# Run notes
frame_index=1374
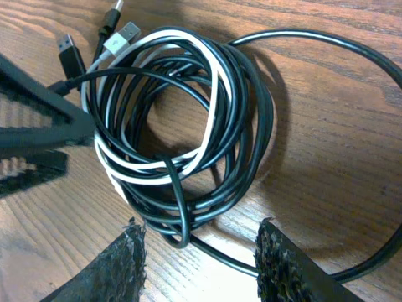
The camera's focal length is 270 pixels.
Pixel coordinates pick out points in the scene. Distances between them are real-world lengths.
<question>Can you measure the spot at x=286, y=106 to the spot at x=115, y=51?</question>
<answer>I get 0.118 m.</answer>
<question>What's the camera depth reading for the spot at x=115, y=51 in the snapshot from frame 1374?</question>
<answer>0.182 m, roughly.</answer>
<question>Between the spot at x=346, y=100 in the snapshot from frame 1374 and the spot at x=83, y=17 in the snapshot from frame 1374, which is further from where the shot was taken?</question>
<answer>The spot at x=83, y=17 in the snapshot from frame 1374 is the farther one.</answer>
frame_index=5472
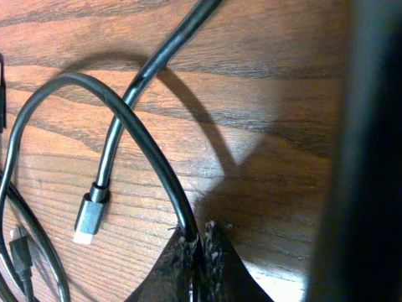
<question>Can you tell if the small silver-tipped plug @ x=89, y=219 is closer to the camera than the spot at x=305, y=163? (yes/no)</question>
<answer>no</answer>
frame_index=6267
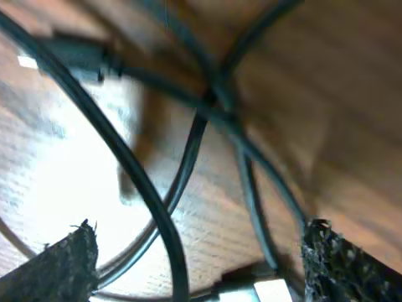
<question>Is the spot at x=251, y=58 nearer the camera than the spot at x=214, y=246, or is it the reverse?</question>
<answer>The spot at x=251, y=58 sits closer.</answer>
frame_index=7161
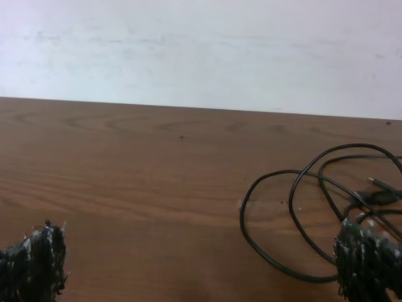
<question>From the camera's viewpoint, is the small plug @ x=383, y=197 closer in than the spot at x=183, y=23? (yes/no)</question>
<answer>yes</answer>
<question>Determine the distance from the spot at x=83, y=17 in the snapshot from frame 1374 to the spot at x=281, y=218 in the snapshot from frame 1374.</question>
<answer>I'd say 0.263 m.</answer>
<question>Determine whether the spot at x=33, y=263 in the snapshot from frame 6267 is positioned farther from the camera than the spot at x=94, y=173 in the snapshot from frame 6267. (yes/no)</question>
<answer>no</answer>
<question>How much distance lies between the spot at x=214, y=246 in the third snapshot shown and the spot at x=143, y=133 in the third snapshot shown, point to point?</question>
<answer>Somewhere around 0.059 m.</answer>
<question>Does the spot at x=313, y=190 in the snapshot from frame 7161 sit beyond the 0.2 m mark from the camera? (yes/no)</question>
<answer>yes</answer>
